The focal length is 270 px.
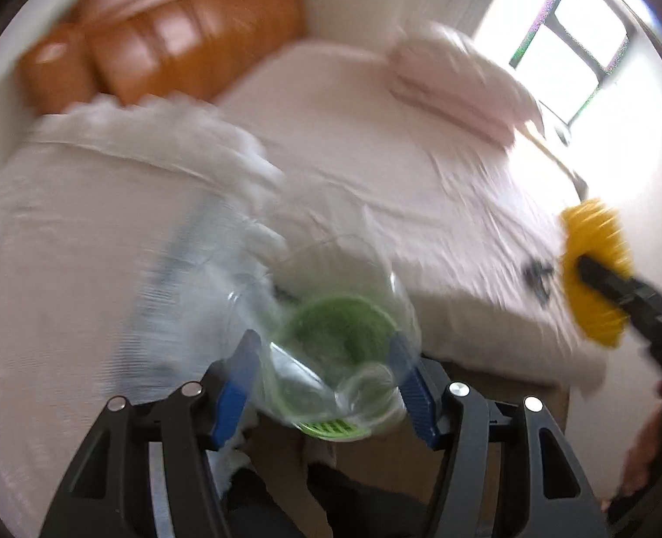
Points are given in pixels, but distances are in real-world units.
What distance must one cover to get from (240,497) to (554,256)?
1.276 metres

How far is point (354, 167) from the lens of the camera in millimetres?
696

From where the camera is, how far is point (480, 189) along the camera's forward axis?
0.798 m

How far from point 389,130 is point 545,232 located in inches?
28.85

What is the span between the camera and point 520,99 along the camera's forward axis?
2.408 feet

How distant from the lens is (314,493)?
599 millimetres

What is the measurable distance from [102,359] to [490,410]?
0.767ft

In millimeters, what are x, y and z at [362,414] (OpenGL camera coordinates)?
(14, -62, -103)

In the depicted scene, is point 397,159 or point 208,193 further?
point 397,159

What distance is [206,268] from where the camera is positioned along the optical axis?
0.220m

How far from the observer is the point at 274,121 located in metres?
0.721

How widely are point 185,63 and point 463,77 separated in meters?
0.962

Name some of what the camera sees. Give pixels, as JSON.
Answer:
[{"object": "green mesh basket", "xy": [333, 428]}, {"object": "crumpled clear plastic bottle", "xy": [303, 383]}, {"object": "yellow net", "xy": [596, 229]}]

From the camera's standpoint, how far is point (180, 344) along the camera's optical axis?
0.622ft

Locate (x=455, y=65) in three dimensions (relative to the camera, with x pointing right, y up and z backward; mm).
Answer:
(480, 778, -726)

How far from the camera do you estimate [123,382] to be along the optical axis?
14.5 cm

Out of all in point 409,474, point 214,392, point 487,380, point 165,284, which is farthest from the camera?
point 487,380

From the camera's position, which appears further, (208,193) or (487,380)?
(487,380)
